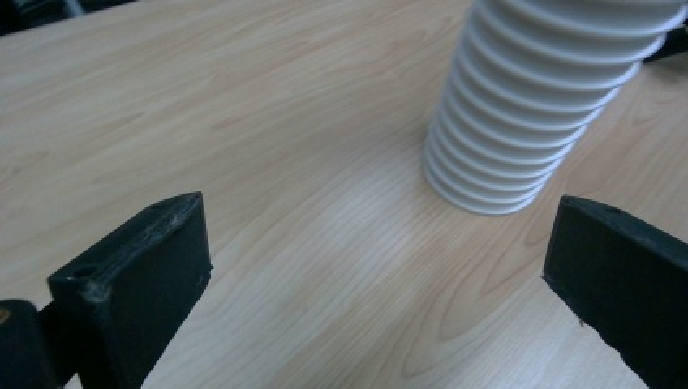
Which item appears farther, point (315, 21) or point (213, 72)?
point (315, 21)

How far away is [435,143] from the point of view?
0.24m

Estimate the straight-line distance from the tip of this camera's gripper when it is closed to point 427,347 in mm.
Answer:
111

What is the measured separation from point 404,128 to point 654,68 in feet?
0.96

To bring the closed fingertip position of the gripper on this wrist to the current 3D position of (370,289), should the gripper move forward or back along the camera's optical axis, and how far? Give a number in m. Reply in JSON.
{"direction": "forward", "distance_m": 0.093}

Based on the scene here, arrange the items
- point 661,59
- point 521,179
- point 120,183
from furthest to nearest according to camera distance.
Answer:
point 661,59 → point 120,183 → point 521,179

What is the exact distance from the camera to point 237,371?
178 mm

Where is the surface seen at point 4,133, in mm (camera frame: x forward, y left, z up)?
(273, 265, 48)

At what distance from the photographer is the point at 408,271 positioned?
214mm

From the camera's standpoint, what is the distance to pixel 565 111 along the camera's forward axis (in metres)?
0.18

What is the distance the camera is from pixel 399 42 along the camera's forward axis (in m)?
0.38

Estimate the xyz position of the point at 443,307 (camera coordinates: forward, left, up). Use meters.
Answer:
(0.202, -0.057, -0.065)

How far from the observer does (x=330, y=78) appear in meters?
0.33

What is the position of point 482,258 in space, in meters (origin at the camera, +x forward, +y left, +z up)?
(0.222, -0.088, -0.040)

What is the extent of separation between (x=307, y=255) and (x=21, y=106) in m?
0.28

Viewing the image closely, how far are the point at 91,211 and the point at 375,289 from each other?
0.635 ft

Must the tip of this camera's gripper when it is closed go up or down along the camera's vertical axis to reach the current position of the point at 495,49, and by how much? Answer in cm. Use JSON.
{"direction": "up", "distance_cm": 8.0}

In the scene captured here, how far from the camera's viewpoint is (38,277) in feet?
0.67

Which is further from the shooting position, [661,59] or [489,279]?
[661,59]

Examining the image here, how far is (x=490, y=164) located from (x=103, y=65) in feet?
1.17

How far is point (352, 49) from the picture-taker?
36.4 centimetres

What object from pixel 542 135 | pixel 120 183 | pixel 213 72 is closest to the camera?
pixel 542 135

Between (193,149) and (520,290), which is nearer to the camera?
(520,290)

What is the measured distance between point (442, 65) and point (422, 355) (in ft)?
0.91

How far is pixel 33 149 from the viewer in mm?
264

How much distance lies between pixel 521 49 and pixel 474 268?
0.13 meters

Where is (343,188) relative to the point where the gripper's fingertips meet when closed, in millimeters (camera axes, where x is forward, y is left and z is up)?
(138, 10, 12)
